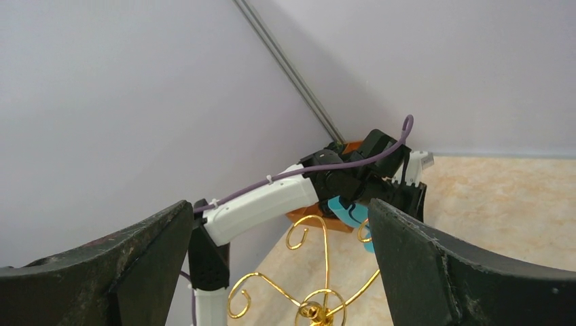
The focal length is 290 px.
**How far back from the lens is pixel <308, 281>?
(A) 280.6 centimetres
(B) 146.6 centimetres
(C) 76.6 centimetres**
(C)

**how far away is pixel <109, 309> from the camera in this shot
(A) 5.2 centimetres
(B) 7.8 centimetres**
(B)

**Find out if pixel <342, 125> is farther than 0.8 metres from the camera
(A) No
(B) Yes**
(B)

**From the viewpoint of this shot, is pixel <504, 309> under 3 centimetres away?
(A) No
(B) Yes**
(A)

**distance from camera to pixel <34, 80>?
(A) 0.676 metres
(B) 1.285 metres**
(A)

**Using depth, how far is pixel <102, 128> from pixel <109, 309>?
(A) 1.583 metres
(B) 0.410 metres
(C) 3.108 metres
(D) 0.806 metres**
(D)

